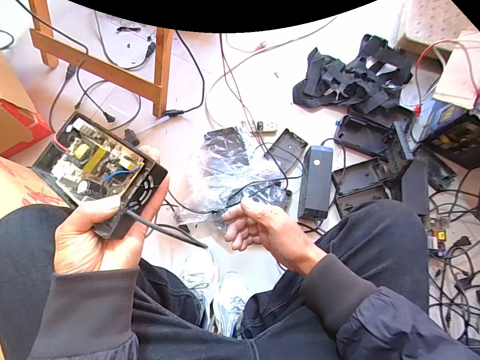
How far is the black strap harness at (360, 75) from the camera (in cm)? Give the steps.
Endpoints: (297, 83), (408, 82)
Physical size ≈ 38.7 cm
Size in pixels = √((408 - 297)² + (83 - 82)²) = 111 px
Focal length ≈ 260 px
Depth = focal length × physical size / size in pixels = 260 × 38.7 / 111 = 90.6 cm
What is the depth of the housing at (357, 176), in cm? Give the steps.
Endpoints: (334, 185), (387, 168)
Physical size ≈ 18.2 cm
Size in pixels = √((387 - 334)² + (185 - 168)²) = 56 px
Depth = focal length × physical size / size in pixels = 260 × 18.2 / 56 = 84.5 cm
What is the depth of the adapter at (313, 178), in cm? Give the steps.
Endpoints: (319, 145), (311, 220)
Physical size ≈ 22.8 cm
Size in pixels = √((319 - 311)² + (220 - 145)²) = 75 px
Depth = focal length × physical size / size in pixels = 260 × 22.8 / 75 = 79.0 cm
